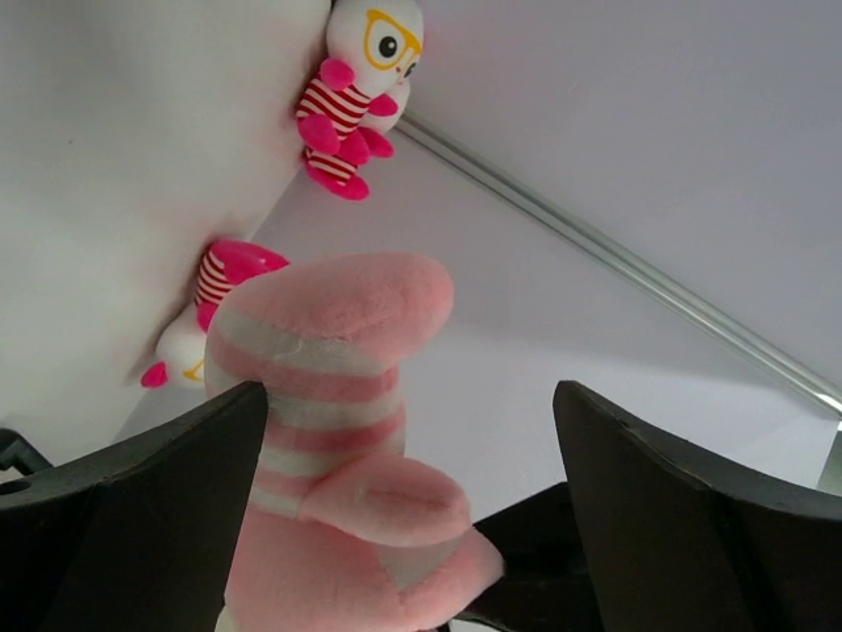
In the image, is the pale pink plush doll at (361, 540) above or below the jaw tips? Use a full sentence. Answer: The pale pink plush doll at (361, 540) appears below the jaw tips in the image.
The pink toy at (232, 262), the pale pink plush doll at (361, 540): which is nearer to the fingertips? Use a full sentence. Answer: Of the pink toy at (232, 262) and the pale pink plush doll at (361, 540), the one with less distance to the fingertips is the pale pink plush doll.
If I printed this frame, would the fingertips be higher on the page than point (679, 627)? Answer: Yes.
